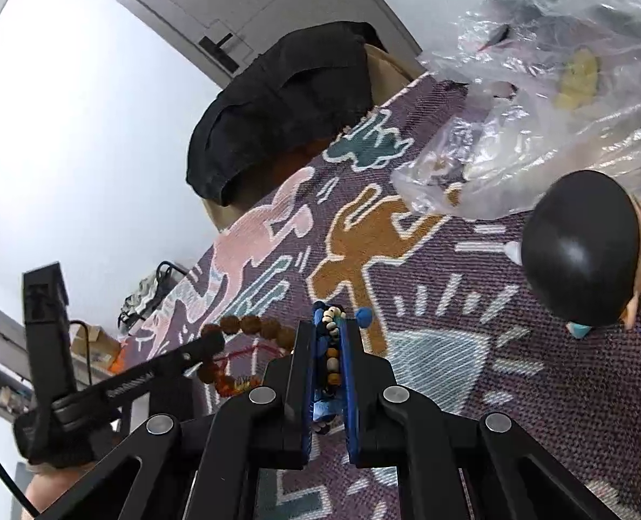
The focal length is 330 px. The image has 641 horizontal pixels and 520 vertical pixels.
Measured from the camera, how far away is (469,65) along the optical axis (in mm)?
211

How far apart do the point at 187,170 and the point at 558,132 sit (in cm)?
72.1

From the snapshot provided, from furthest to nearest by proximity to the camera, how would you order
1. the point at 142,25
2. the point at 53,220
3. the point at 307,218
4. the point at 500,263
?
the point at 53,220 → the point at 142,25 → the point at 307,218 → the point at 500,263

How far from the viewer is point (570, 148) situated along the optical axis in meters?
0.123

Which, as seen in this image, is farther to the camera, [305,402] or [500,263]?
[500,263]

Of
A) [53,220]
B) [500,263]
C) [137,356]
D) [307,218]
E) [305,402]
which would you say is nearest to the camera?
[305,402]

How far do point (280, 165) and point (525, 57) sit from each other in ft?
1.854

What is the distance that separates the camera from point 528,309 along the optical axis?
168 millimetres

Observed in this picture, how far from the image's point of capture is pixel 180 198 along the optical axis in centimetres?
173.1

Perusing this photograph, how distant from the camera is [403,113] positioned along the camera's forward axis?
1.203 ft

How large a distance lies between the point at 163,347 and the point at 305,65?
1.884 ft

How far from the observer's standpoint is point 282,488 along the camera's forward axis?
8.38 inches

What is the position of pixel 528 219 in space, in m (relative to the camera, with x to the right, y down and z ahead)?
(0.088, -0.016, 0.120)

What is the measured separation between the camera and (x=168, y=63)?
1.276 m

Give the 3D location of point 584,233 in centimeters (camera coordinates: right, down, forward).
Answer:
(9.4, -0.9, 9.2)

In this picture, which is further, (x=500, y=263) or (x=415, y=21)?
(x=415, y=21)

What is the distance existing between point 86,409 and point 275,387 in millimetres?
141

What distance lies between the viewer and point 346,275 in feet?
0.984

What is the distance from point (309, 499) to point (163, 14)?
1756 mm

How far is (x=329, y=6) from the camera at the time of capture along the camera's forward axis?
124.1 cm

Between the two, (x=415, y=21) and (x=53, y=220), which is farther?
(x=53, y=220)

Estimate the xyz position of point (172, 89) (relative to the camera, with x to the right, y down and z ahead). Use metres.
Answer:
(-0.733, -0.829, 1.364)

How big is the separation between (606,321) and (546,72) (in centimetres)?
16.6
